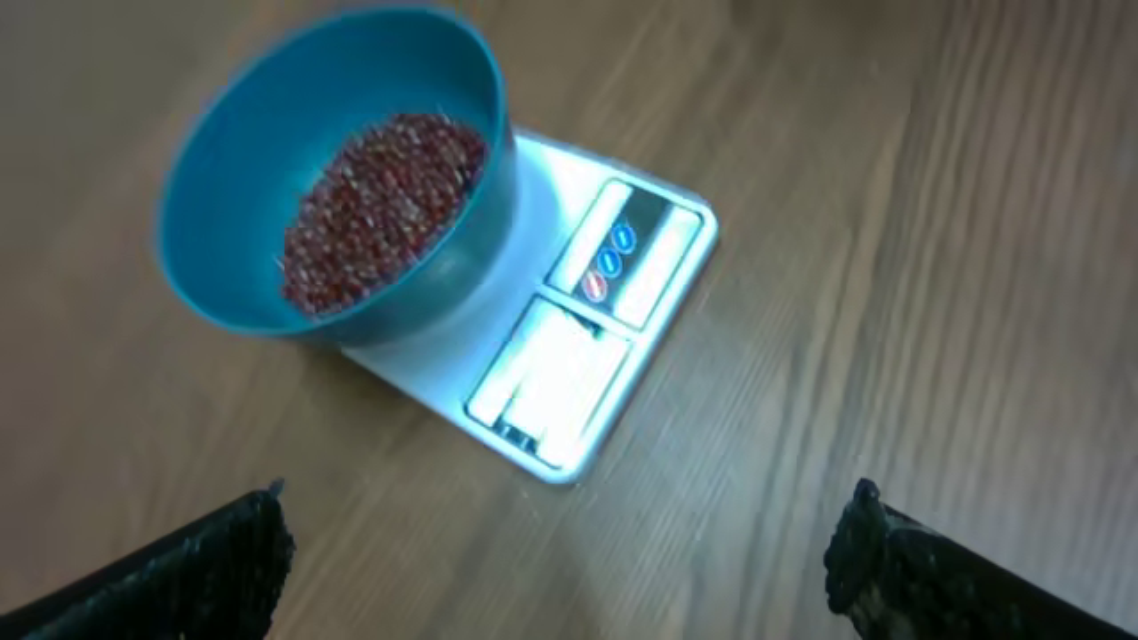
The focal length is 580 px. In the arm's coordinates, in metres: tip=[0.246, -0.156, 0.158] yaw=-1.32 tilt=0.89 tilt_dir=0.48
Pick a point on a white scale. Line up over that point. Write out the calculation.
White scale: at (523, 367)
Spot straight below the gripper: (672, 551)
Error right in the image ~ -0.063 m
Error up in the image ~ 0.080 m
Image right, in the arm's axes = (cos(yaw), sin(yaw)) = (cos(-1.32), sin(-1.32)) = (0.248, -0.969)
Image up, in the arm's axes = (-sin(yaw), cos(yaw)) = (0.969, 0.248)
Move = error right * image right + error up * image up = -0.063 * (0.248, -0.969) + 0.080 * (0.969, 0.248) = (0.062, 0.081) m
Target = tip + move = (0.246, -0.156) + (0.062, 0.081) = (0.308, -0.075) m
Length of the move = sqrt(0.062**2 + 0.081**2) = 0.102 m
Lined up before the move (within 0.02 m)? 0.102 >= 0.02, so no
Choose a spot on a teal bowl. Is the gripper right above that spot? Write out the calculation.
Teal bowl: at (381, 63)
Spot straight below the gripper: (672, 551)
Error right in the image ~ -0.125 m
Error up in the image ~ 0.227 m
Image right, in the arm's axes = (cos(yaw), sin(yaw)) = (cos(-1.32), sin(-1.32)) = (0.248, -0.969)
Image up, in the arm's axes = (-sin(yaw), cos(yaw)) = (0.969, 0.248)
Move = error right * image right + error up * image up = -0.125 * (0.248, -0.969) + 0.227 * (0.969, 0.248) = (0.189, 0.177) m
Target = tip + move = (0.246, -0.156) + (0.189, 0.177) = (0.435, 0.021) m
Length of the move = sqrt(0.189**2 + 0.177**2) = 0.259 m
Lined up (within 0.02 m)? 0.259 >= 0.02, so no
